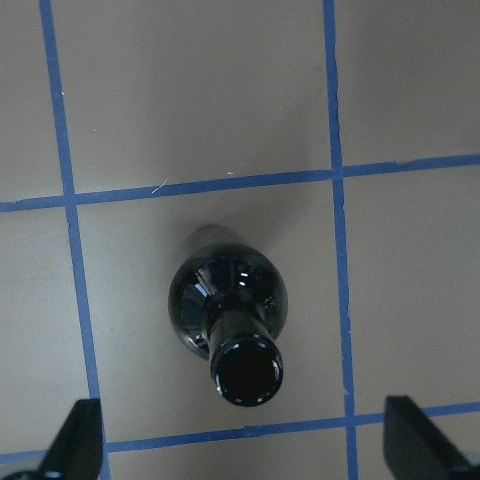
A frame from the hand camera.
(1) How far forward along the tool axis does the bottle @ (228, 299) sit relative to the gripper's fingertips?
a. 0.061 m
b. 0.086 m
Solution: b
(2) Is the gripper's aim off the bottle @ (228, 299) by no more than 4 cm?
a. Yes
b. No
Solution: a
